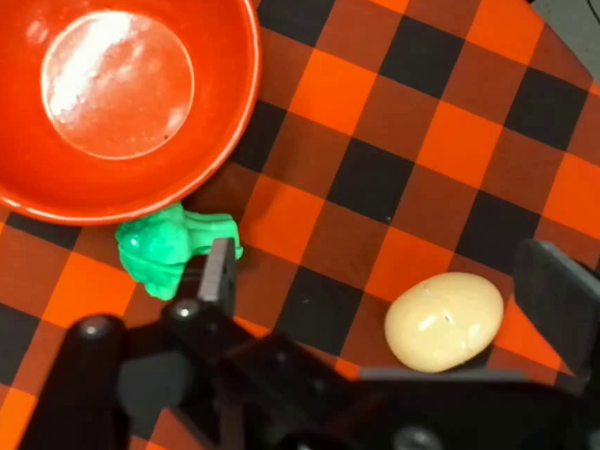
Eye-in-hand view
To end up at the green plastic broccoli, should the loose egg be nudged left or right?
left
Is the loose egg too wide for gripper fingers that max out at 3cm?
yes
The green plastic broccoli remains still. In the picture, must the loose egg travel down or up to get to it?
up
